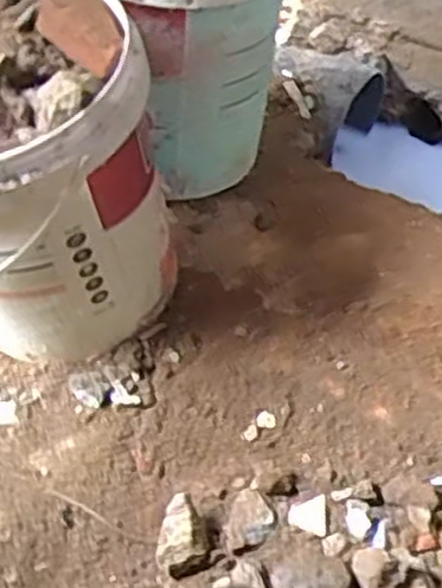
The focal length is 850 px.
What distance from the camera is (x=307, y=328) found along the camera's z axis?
3.428 feet

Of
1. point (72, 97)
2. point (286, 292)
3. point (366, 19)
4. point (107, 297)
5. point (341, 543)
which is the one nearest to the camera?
point (72, 97)

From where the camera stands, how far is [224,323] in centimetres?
105.5

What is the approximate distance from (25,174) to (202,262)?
1.205ft

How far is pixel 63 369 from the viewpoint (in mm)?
1028

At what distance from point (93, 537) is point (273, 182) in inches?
21.92

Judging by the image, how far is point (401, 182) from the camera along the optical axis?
142.7 centimetres

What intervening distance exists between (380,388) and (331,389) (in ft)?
0.195

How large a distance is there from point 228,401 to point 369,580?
0.273 metres

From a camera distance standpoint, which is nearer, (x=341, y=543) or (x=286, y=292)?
(x=341, y=543)

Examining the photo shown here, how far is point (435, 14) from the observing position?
1.278 metres

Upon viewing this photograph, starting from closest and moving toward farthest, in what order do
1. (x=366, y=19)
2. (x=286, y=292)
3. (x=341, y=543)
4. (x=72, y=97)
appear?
(x=72, y=97)
(x=341, y=543)
(x=286, y=292)
(x=366, y=19)

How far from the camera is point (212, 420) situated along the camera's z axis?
996 mm

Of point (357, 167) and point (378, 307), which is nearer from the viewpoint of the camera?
point (378, 307)

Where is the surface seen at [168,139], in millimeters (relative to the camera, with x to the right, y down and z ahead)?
(-67, -201, 1103)

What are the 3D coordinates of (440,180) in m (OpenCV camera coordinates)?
(0.369, -0.191, 1.412)

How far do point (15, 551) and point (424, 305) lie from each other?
563 millimetres

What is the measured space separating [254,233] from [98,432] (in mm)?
343

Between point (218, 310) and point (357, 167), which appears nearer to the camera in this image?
point (218, 310)

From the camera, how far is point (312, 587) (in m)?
0.819

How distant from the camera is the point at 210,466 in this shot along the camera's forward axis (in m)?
0.978

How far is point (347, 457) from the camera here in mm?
951

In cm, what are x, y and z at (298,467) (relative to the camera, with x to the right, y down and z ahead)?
(8.7, 19.5, 94.6)
